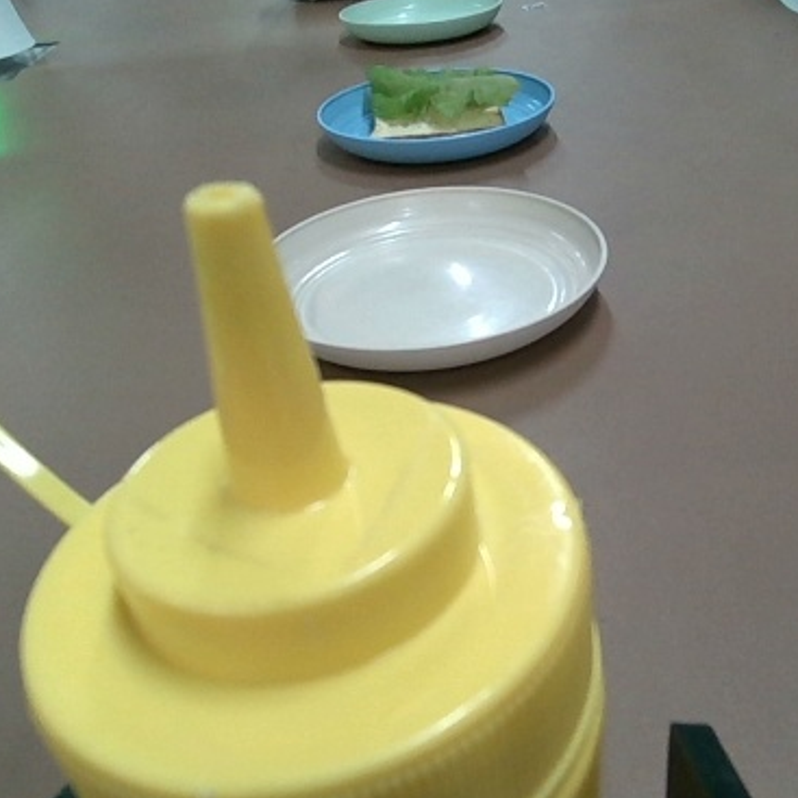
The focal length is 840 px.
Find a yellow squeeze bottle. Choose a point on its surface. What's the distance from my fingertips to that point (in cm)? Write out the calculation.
Where the fingertips would meet: at (428, 740), depth ≈ 16.4 cm
Yellow squeeze bottle: at (312, 642), depth ≈ 9.0 cm
Ahead = object depth - fingertip depth = 9.0 - 16.4 = -7.4 cm
Right of the fingertips ≈ -0.8 cm
Down from the fingertips ≈ -3.7 cm
Total distance = √(ahead² + right² + down²) = √((-7.4)² + (-0.8)² + (-3.7)²) = 8.3 cm
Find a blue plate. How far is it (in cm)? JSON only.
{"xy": [344, 116], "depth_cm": 72.4}
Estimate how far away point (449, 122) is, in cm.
66.4
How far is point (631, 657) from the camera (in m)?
0.274
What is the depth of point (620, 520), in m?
0.324
